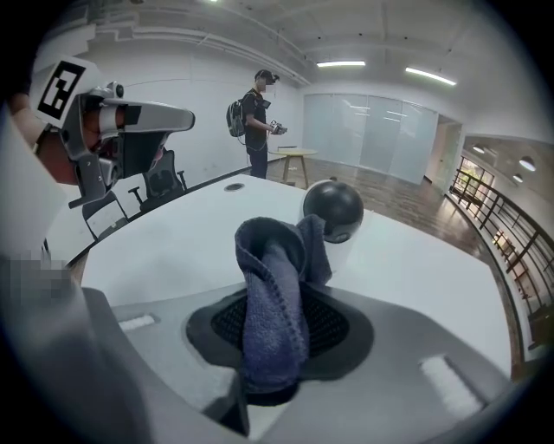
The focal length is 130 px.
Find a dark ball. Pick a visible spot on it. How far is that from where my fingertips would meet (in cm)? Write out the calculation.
Where the fingertips would meet: pixel (272, 280), depth ≈ 10.7 cm
Dark ball: pixel (333, 212), depth ≈ 10.7 cm
Forward = object depth - fingertip depth = 10.7 - 10.7 = 0.0 cm
Right of the fingertips ≈ 5.2 cm
Down from the fingertips ≈ -5.8 cm
Total distance = √(forward² + right² + down²) = √(0.0² + 5.2² + (-5.8)²) = 7.8 cm
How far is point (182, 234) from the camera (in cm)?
23.1
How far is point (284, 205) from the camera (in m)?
0.316
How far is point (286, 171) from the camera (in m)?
1.489
